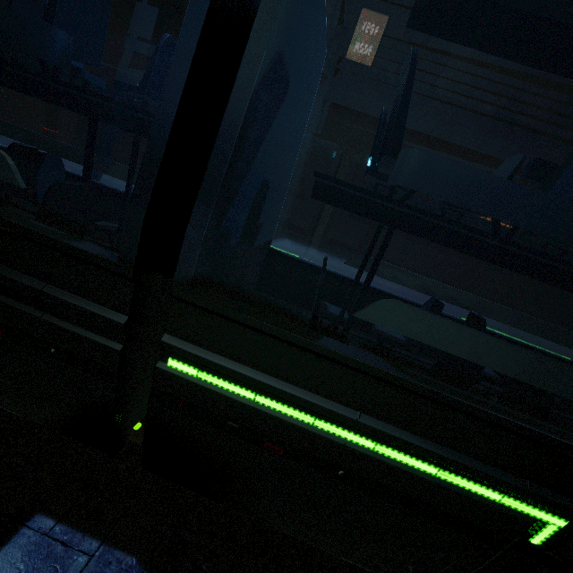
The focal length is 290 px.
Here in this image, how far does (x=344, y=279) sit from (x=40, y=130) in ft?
122

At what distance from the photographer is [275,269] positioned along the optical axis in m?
4.66

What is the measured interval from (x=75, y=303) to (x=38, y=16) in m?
4.23

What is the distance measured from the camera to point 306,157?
80.6 ft

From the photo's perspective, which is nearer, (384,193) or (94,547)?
(94,547)

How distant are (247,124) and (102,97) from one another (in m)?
1.49

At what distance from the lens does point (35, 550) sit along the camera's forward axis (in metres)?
2.20

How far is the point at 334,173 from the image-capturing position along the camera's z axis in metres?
8.28

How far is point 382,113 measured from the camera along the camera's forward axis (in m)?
3.18

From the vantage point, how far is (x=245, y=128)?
6.54ft

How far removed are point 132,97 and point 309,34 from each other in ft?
8.17

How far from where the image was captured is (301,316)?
14.5ft

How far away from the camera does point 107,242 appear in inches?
179

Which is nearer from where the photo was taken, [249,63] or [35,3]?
[249,63]

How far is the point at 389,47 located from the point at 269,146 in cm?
3825

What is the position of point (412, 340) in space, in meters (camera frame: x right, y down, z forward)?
(1.63, 0.70, 3.71)

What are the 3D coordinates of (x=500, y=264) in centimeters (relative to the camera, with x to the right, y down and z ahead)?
(201, -21, 270)

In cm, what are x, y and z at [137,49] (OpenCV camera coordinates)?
(-1268, -2015, 2438)

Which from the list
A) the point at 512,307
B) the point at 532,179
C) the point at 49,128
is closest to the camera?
the point at 532,179

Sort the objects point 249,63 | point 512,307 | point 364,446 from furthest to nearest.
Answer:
point 512,307 → point 364,446 → point 249,63

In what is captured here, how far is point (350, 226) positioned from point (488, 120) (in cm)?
1286

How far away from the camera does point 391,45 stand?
99.1 feet

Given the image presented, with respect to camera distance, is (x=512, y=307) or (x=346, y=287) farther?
(x=512, y=307)
